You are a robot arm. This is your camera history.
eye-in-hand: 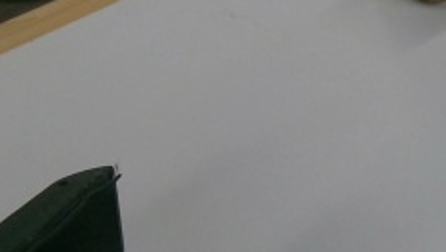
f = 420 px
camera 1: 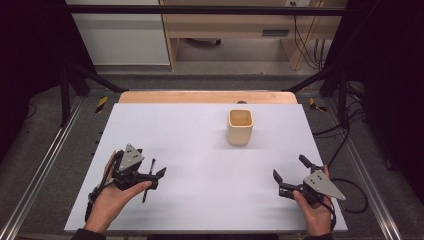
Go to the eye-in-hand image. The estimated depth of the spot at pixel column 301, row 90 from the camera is 29.1 cm.
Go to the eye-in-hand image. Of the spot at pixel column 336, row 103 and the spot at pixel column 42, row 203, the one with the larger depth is the spot at pixel column 336, row 103.
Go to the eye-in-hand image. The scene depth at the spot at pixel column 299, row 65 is 30.9 cm.
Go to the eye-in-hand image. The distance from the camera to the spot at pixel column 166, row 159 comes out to 27.4 cm.
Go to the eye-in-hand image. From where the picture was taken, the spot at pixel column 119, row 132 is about 30.0 cm away.
